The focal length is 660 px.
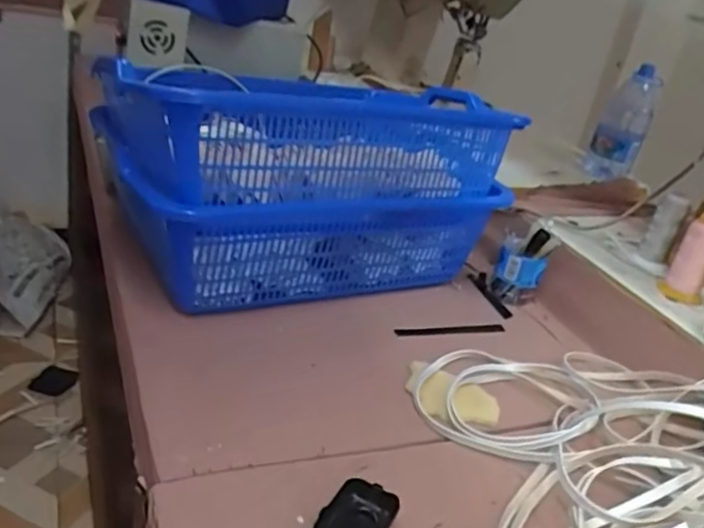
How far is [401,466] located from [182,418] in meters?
0.224

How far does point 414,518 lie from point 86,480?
3.400 feet

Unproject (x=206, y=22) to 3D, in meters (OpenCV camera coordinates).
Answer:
(-0.217, -0.360, 0.980)

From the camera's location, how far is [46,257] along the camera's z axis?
6.425 feet

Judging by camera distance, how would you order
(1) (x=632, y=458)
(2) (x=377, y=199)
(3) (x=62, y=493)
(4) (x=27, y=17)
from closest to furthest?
1. (1) (x=632, y=458)
2. (2) (x=377, y=199)
3. (3) (x=62, y=493)
4. (4) (x=27, y=17)

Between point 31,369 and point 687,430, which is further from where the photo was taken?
point 31,369

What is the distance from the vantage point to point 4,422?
147.0cm

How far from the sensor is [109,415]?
5.471 feet

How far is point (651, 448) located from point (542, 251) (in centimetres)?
33.3

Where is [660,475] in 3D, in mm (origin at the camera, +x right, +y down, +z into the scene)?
(295, 203, 630)

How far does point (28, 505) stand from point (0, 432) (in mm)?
205

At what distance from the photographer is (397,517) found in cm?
56.3

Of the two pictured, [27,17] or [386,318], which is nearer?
[386,318]

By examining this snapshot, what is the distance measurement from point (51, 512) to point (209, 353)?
819mm

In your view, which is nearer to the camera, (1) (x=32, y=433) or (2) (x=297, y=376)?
(2) (x=297, y=376)

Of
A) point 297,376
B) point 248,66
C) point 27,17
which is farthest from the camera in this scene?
point 27,17

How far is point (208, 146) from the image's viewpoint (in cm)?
84.3

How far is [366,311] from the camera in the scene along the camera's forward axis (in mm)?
898

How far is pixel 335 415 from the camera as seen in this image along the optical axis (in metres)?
0.694

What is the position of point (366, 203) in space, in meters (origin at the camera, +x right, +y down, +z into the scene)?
(0.019, -0.075, 0.824)

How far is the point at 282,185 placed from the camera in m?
0.782

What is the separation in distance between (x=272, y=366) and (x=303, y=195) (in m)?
0.208

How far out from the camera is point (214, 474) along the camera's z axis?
58.9 cm
